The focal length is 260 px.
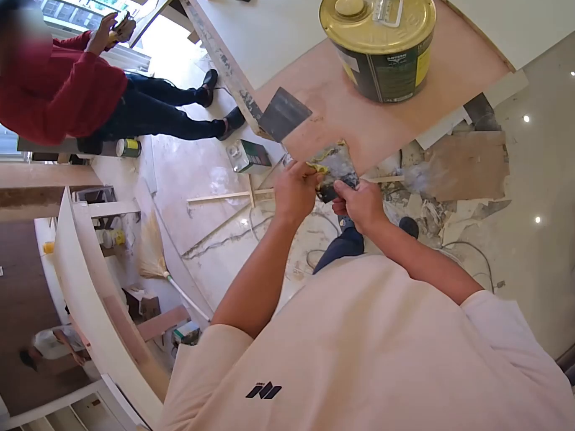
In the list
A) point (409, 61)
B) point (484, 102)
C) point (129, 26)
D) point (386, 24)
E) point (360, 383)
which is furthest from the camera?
point (484, 102)

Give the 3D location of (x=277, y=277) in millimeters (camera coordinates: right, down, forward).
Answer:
(-17, 97, 402)

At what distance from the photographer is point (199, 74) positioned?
5.425ft

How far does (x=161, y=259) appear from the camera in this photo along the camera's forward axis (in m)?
1.966

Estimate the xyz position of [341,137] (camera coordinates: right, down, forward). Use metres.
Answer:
(0.104, -0.154, 0.484)

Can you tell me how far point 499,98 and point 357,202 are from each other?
1.195 metres

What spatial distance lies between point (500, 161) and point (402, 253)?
3.549 feet

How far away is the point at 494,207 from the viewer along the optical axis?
99.3 centimetres

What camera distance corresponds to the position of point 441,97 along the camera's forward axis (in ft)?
1.284

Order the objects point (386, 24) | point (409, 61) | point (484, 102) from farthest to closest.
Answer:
point (484, 102) > point (409, 61) > point (386, 24)

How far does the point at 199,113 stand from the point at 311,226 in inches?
43.07

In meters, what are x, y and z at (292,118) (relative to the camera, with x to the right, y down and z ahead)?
(0.007, -0.206, 0.523)

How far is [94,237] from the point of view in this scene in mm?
1516

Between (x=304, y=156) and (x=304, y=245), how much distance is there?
89.5cm

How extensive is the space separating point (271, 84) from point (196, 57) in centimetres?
167.4

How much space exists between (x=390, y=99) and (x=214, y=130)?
1160 millimetres

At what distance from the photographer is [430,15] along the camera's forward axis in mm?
222

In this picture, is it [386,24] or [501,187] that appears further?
[501,187]

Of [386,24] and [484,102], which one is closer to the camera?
[386,24]

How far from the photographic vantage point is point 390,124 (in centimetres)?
44.7

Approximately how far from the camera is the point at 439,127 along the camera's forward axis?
1032 millimetres

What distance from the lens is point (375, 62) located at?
0.929 feet
